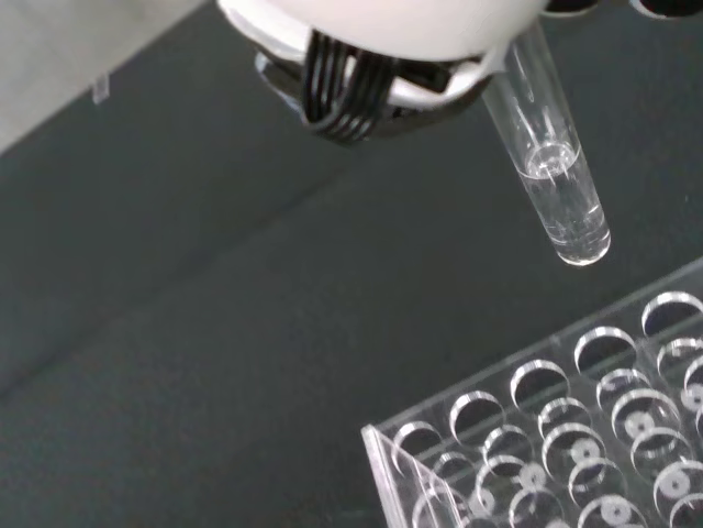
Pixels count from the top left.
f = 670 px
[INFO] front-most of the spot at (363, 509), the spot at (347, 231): The spot at (363, 509).
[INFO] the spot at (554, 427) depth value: 28.8 cm.
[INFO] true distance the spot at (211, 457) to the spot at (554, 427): 18.8 cm.
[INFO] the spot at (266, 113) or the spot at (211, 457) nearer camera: The spot at (211, 457).
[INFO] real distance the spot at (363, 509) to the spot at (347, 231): 16.7 cm.
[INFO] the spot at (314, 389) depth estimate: 36.2 cm.
